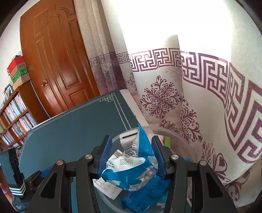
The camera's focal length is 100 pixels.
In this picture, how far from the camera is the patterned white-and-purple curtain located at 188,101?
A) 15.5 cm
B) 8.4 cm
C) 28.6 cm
A)
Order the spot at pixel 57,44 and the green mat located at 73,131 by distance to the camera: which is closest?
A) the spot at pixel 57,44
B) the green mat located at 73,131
B)
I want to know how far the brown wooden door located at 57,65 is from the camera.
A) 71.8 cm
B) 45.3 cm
A)
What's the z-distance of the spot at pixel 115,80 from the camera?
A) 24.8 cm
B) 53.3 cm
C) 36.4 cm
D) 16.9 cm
B)
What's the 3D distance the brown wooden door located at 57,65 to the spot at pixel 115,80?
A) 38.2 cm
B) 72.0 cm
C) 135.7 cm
B)
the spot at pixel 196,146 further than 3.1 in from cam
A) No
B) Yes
B)
